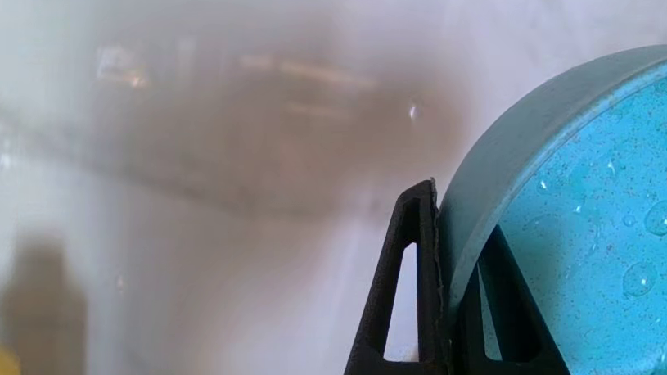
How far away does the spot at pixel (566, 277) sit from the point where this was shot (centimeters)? 16.0
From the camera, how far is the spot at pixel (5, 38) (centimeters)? 34.6
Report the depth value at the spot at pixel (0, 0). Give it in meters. 0.339
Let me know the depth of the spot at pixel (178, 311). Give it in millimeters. 438
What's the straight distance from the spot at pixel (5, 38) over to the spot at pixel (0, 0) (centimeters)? 2.1
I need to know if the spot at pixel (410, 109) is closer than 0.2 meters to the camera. No
